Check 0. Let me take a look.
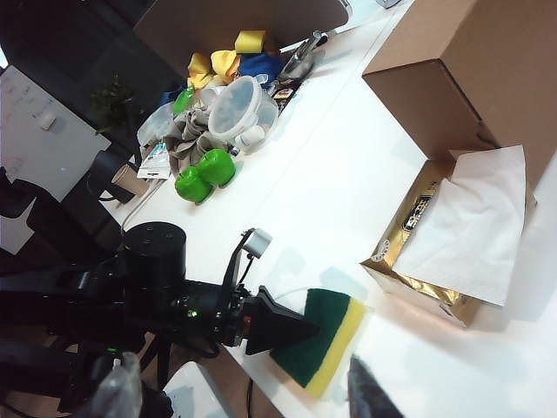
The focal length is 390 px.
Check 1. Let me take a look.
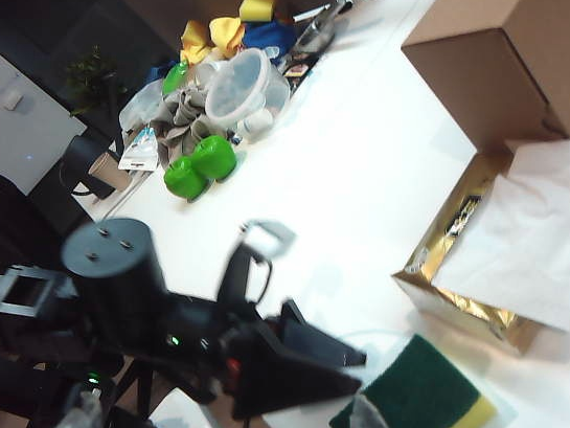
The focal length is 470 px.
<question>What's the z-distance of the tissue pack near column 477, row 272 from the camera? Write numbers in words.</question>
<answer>Thirty-three centimetres.</answer>
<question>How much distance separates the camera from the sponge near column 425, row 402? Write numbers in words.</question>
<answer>Thirty-four centimetres.</answer>
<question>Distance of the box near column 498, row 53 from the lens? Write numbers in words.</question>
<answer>Thirty centimetres.</answer>
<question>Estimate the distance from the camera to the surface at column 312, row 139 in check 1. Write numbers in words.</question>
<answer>Seventy-six centimetres.</answer>
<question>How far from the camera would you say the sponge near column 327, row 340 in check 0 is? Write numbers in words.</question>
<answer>Forty-two centimetres.</answer>
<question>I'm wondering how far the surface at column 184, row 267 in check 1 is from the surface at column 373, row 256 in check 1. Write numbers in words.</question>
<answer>Thirty-nine centimetres.</answer>
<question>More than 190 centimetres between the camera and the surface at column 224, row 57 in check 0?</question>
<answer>No.</answer>
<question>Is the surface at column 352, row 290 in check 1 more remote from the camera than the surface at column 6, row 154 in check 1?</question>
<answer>No.</answer>
